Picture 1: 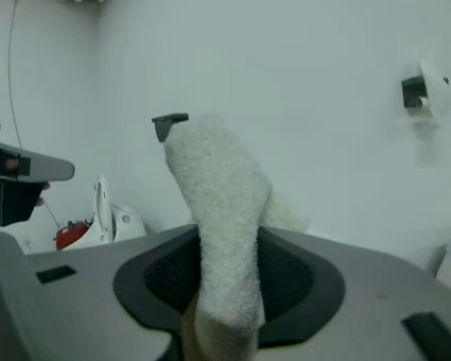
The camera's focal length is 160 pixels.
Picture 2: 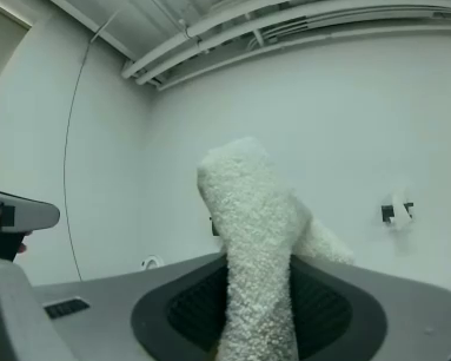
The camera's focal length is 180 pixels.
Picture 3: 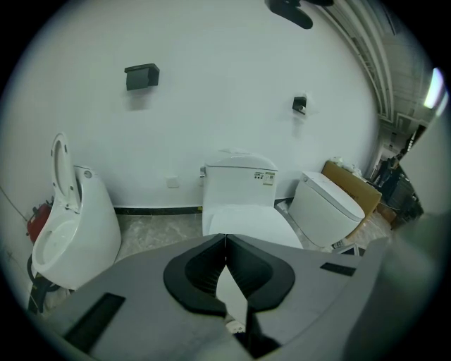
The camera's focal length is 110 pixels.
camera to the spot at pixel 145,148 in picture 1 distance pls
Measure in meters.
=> roughly 1.055 metres
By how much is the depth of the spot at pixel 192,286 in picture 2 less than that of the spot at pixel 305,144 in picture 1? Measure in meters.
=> 0.529 metres
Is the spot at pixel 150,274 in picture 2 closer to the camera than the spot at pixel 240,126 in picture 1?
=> yes
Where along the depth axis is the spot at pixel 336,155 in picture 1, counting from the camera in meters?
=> roughly 0.558 metres
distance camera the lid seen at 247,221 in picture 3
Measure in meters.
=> roughly 0.410 metres
